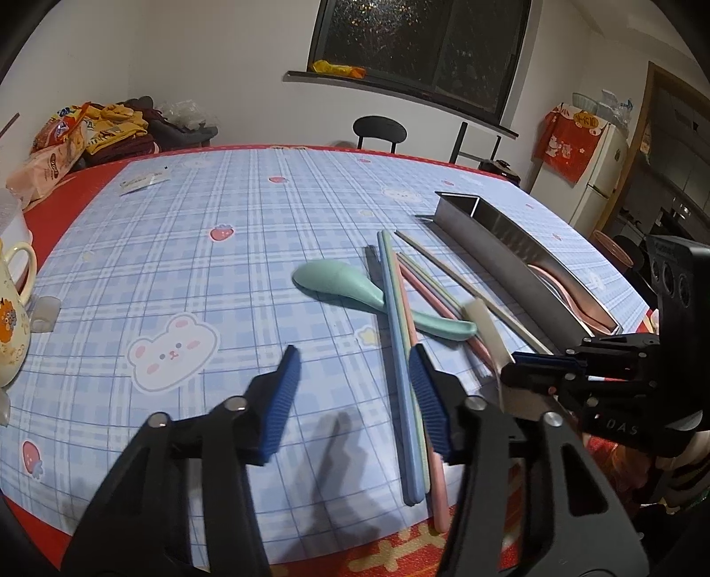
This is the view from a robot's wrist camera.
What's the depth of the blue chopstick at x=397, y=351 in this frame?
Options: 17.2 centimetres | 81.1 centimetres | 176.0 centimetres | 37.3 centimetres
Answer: 17.2 centimetres
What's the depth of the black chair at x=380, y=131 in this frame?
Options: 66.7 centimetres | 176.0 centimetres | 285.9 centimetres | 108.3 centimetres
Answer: 108.3 centimetres
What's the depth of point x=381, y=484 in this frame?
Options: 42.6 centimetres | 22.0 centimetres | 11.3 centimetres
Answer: 11.3 centimetres
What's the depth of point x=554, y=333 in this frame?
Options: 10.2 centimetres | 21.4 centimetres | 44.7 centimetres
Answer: 21.4 centimetres
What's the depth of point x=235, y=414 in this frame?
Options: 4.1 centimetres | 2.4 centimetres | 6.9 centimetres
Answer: 6.9 centimetres
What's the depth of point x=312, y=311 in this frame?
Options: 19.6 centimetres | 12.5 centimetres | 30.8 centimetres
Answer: 19.6 centimetres
